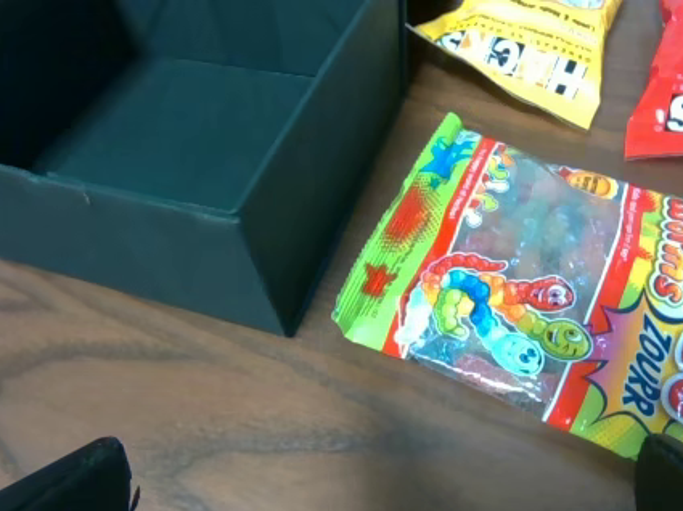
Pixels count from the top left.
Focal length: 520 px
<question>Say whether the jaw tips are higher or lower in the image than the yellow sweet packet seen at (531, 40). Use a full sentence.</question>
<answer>The jaw tips are lower in the image.</answer>
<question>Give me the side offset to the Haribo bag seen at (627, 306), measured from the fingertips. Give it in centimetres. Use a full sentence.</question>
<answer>Measured left/right from the fingertips, the Haribo bag seen at (627, 306) sits 9.8 centimetres right.</answer>
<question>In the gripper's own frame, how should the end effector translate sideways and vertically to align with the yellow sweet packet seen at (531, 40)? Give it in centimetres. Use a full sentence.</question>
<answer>The sideways and vertical offset from the gripper's axis to the yellow sweet packet seen at (531, 40) is 8.8 centimetres right and 7.6 centimetres up.</answer>
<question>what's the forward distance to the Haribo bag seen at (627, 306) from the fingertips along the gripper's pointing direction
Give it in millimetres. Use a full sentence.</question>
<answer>Projected onto the approach axis, the distance from the fingertips to the Haribo bag seen at (627, 306) comes to 111 millimetres.</answer>
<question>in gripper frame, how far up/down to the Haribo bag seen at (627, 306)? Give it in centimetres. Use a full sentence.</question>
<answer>The up/down move of the end effector in its own frame that lines it up with the Haribo bag seen at (627, 306) is 2.0 centimetres down.</answer>
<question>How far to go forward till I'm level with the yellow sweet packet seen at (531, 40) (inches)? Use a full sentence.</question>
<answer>For the fingertips to be even with the yellow sweet packet seen at (531, 40), the arm must advance 10.2 inches.</answer>
